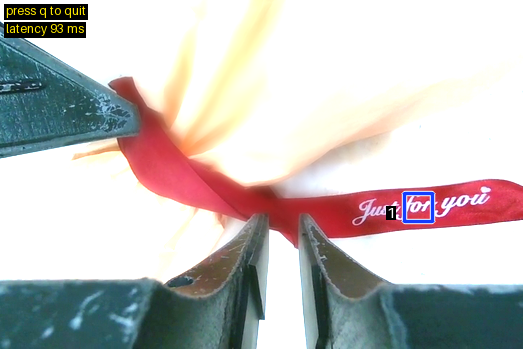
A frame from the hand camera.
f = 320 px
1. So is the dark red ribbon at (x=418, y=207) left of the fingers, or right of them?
right
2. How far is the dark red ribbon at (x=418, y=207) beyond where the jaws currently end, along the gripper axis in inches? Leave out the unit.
0.7
